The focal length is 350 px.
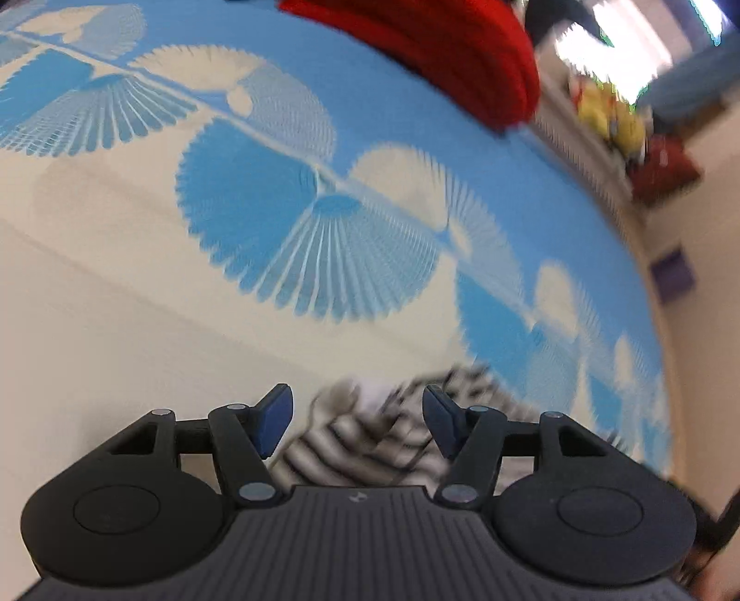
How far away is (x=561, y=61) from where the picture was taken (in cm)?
124.6

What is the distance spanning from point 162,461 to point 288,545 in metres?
0.04

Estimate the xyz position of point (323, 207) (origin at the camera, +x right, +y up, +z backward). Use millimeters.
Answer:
(-36, 94, -312)

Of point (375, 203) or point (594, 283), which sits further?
point (594, 283)

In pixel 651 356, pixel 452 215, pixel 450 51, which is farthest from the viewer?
pixel 651 356

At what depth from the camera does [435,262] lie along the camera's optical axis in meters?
0.36

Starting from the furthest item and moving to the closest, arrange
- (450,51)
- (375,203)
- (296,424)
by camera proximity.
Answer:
(450,51)
(375,203)
(296,424)

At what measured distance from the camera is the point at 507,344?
375 mm

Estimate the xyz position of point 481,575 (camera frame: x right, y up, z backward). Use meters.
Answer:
(0.018, -0.040, -0.038)

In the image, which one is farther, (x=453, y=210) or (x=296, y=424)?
(x=453, y=210)

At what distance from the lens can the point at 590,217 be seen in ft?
2.77

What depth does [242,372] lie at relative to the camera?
21.7 cm

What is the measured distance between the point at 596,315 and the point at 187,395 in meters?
0.69

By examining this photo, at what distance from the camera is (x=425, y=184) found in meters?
0.41

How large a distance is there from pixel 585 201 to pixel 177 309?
111.7 cm

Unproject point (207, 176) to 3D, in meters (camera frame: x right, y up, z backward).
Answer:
(-0.133, 0.113, -0.260)

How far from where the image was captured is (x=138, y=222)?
8.42 inches

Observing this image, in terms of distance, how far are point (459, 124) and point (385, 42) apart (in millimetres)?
219

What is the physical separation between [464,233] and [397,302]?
166mm

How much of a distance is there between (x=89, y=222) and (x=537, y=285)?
0.54 metres

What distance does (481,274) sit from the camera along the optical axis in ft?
1.31

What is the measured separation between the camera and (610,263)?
784 millimetres

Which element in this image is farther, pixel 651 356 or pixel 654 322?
pixel 654 322
